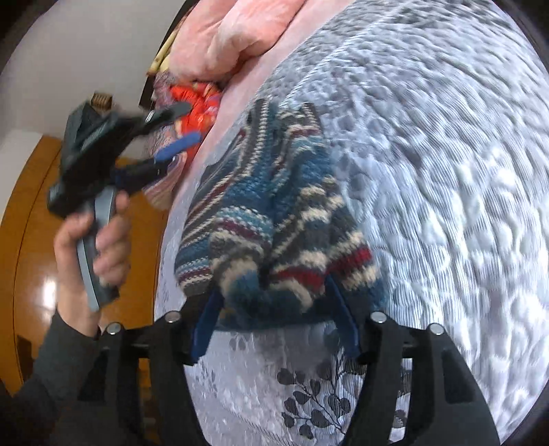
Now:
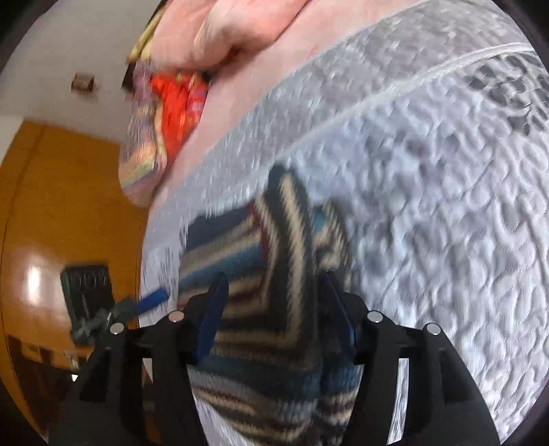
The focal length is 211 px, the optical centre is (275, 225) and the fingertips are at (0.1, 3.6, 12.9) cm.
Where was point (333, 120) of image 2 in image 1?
[312, 70]
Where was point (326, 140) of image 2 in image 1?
[308, 82]
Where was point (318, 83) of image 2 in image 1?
[303, 56]
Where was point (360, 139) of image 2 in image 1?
[328, 73]
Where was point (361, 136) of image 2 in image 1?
[329, 71]
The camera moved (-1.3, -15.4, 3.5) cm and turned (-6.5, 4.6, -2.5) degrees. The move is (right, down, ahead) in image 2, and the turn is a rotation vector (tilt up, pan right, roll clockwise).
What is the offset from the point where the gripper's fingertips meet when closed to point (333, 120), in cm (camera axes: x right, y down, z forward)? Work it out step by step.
Same point in image 1: (312, 70)
Lens distortion: too large to triangulate
Depth ≈ 19.9 cm
Right of the camera ≈ 6.2 cm
Down from the camera ≈ -11.2 cm
From the fingertips = (right, down, depth) - fingertips = (6.2, -11.2, 19.9) - (0.1, 3.6, 12.9) = (6.1, -14.8, 7.0) cm
Between the fingers? no
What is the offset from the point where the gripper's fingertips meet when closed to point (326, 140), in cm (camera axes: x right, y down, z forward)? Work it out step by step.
Same point in image 1: (308, 82)
Lens distortion: too large to triangulate
Depth ≈ 20.2 cm
Right of the camera ≈ 5.3 cm
Down from the camera ≈ -8.8 cm
From the fingertips = (right, down, depth) - fingertips = (5.3, -8.8, 20.2) - (0.1, 3.6, 12.9) = (5.2, -12.4, 7.3) cm
Between the fingers? no
